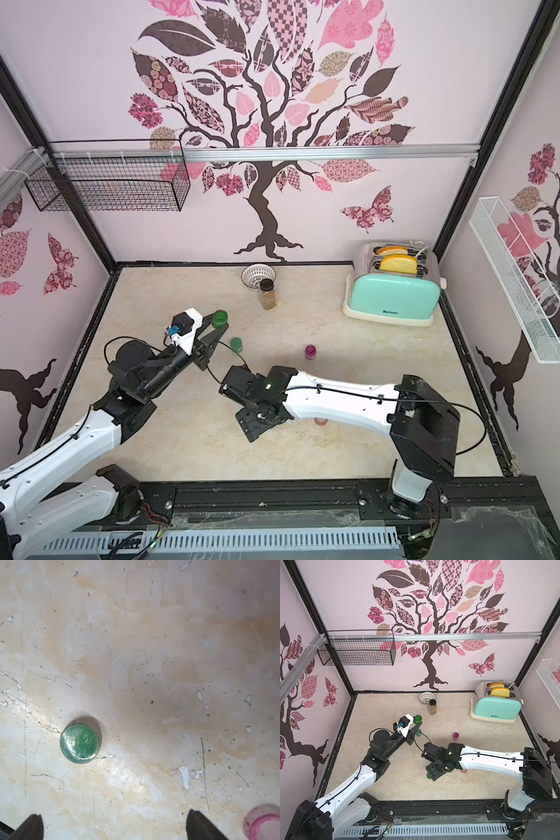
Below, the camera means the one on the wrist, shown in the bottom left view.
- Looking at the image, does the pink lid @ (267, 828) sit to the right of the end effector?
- Yes
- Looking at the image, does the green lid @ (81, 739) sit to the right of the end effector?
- No
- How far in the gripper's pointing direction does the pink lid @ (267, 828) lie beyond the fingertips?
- Around 4.8 centimeters forward.
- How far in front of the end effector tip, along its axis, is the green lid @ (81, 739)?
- 6.9 centimeters.
